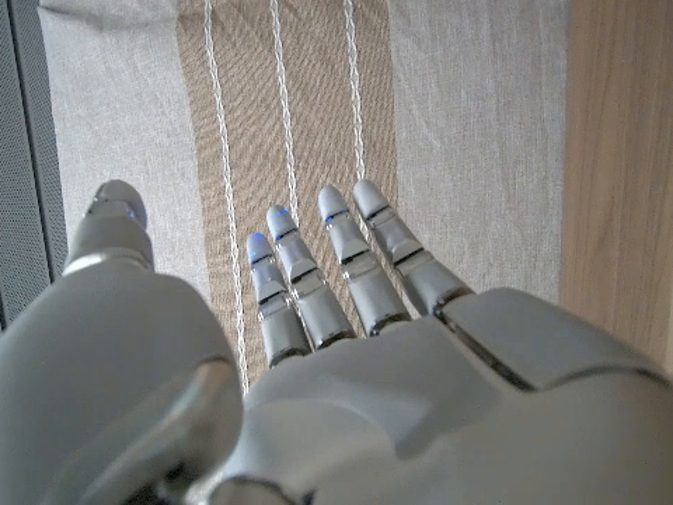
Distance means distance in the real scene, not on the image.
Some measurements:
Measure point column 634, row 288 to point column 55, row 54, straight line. 88.3 cm.
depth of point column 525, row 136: 46.8 cm.
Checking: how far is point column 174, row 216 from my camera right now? 51.0 cm.
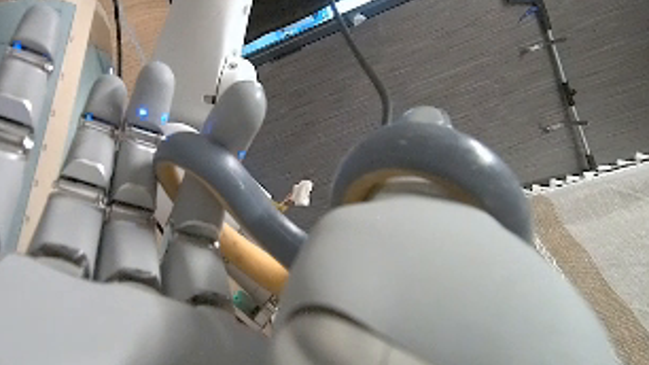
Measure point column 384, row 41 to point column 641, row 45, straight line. 84.1 cm.
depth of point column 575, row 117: 202.1 cm.
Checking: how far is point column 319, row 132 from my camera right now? 208.4 cm.
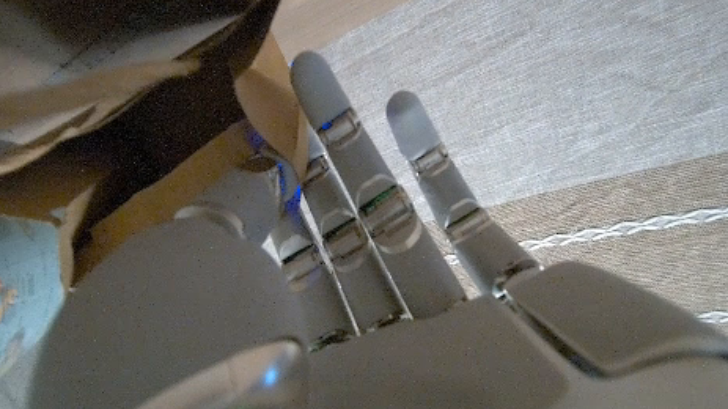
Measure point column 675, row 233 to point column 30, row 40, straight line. 50.5 cm.
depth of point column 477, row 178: 40.7 cm.
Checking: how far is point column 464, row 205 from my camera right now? 12.4 cm.
